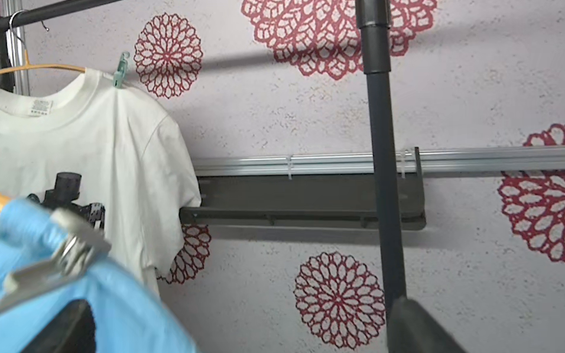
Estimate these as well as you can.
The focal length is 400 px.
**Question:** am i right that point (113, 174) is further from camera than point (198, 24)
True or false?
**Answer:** false

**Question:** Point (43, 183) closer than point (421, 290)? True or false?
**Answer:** true

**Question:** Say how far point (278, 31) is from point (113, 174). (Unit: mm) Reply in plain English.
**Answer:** It comes to 379 mm.

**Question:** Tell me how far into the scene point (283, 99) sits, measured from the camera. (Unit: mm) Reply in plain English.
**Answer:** About 749 mm from the camera.

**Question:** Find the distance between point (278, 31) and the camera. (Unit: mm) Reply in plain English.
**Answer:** Approximately 723 mm.

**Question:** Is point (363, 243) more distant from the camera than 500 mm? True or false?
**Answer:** true

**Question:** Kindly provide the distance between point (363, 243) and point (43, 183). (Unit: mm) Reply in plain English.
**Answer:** About 551 mm apart.

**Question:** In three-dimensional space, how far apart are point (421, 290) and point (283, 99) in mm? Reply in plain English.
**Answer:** Looks like 394 mm.

